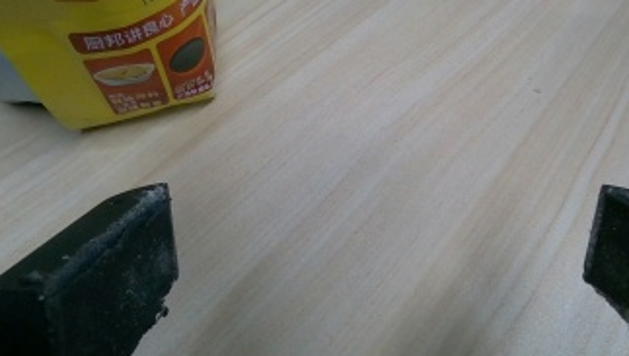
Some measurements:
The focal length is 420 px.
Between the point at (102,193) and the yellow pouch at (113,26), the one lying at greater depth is the point at (102,193).
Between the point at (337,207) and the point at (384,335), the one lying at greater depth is the point at (337,207).
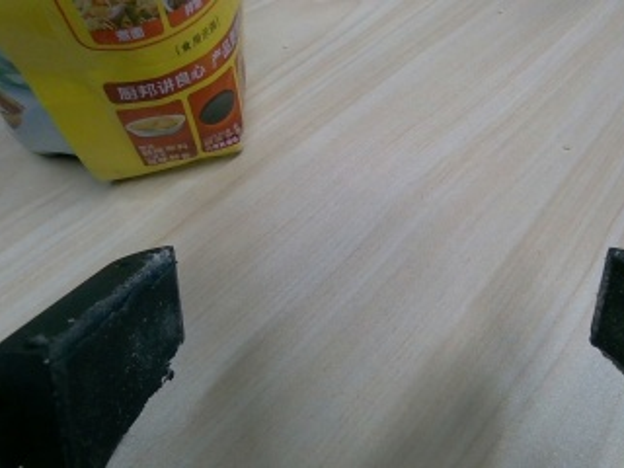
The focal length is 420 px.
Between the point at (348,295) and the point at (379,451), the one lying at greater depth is the point at (348,295).
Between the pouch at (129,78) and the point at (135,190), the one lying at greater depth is the point at (135,190).
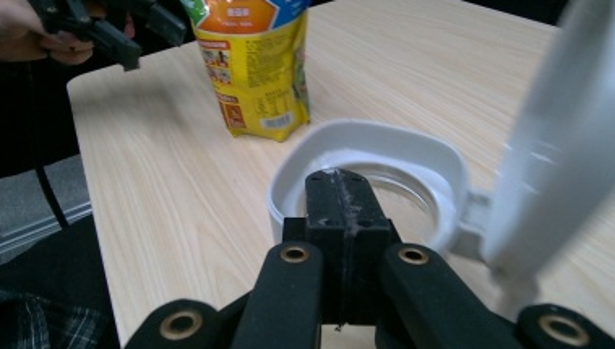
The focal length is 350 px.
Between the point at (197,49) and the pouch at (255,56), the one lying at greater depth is the point at (197,49).
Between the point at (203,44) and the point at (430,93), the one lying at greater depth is the point at (430,93).
